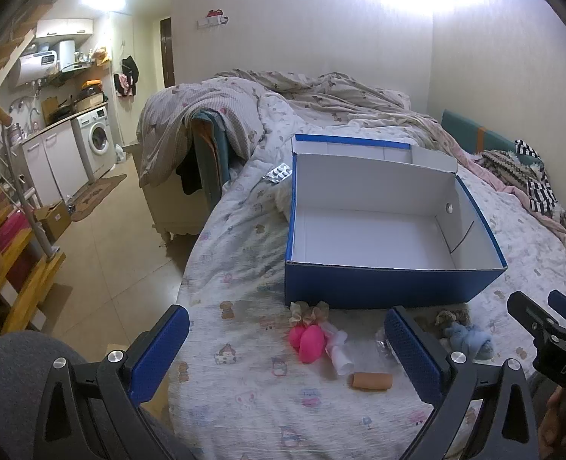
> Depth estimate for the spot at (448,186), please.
~387 millimeters
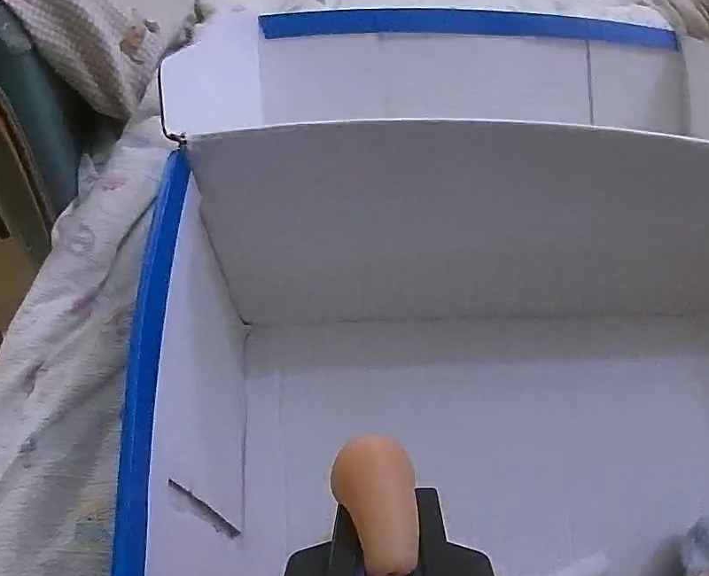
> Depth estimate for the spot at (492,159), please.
~191 millimeters
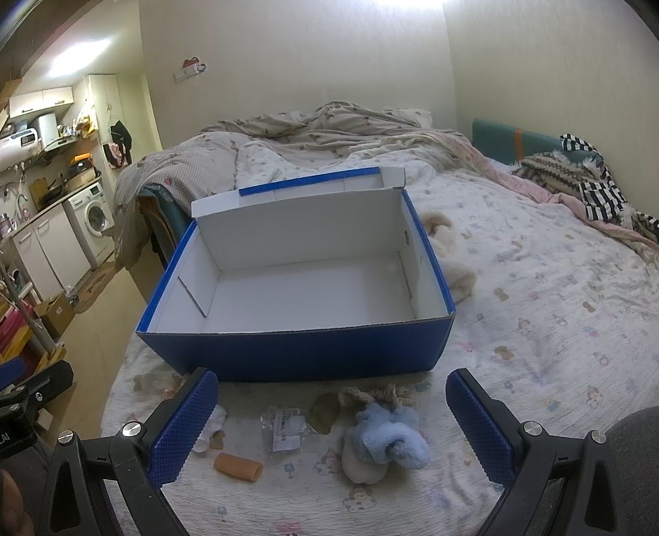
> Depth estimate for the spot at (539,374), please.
~247 millimeters
